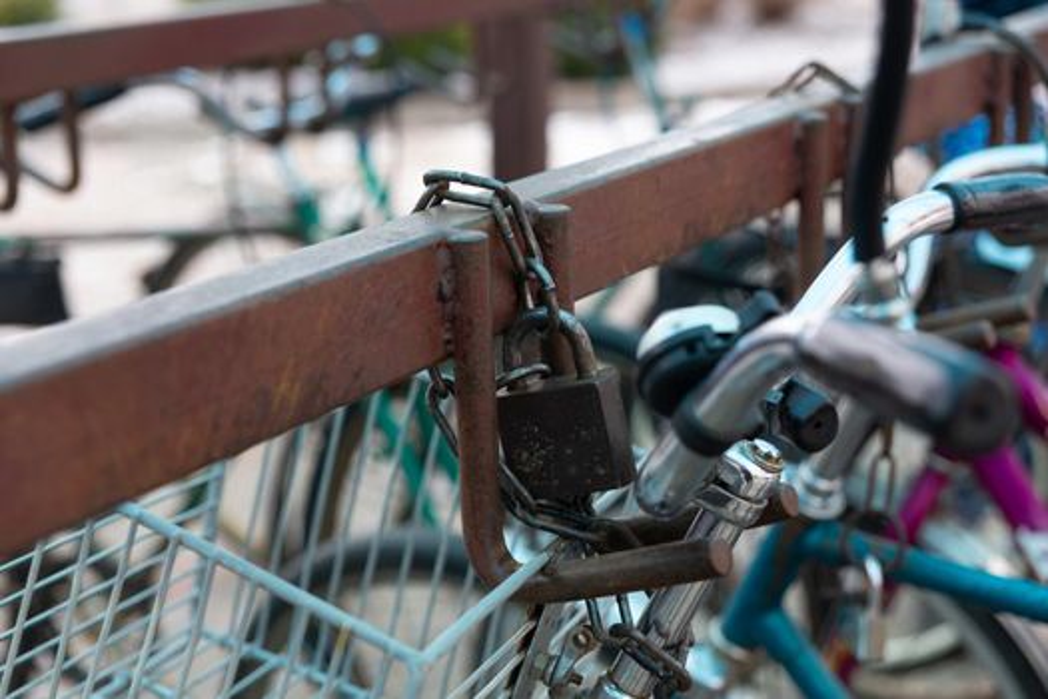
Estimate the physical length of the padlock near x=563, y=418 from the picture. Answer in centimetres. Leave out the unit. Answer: 9.8
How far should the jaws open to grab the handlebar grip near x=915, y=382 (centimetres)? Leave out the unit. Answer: 3.5
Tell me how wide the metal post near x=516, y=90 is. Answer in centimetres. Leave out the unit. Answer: 9.0
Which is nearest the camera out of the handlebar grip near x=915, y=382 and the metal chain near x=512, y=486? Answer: handlebar grip
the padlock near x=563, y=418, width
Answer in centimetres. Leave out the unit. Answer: 6.4
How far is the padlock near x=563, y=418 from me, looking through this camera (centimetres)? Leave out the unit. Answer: 116.5
